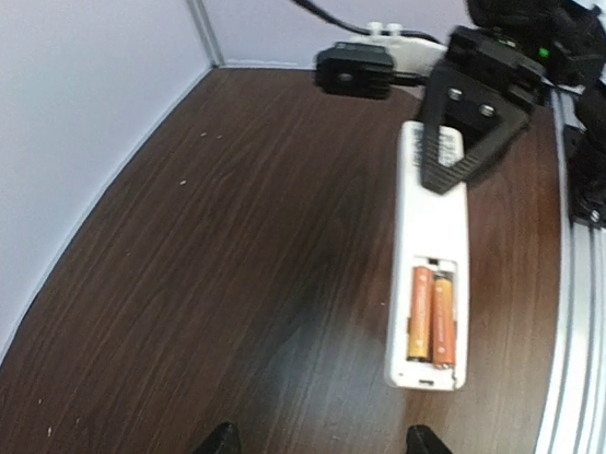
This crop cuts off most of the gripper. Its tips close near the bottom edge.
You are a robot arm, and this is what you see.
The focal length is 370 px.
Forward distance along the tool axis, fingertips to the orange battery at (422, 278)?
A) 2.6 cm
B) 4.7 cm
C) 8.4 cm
C) 8.4 cm
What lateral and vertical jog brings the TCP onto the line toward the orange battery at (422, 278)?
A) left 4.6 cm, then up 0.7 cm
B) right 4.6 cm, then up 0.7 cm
B) right 4.6 cm, then up 0.7 cm
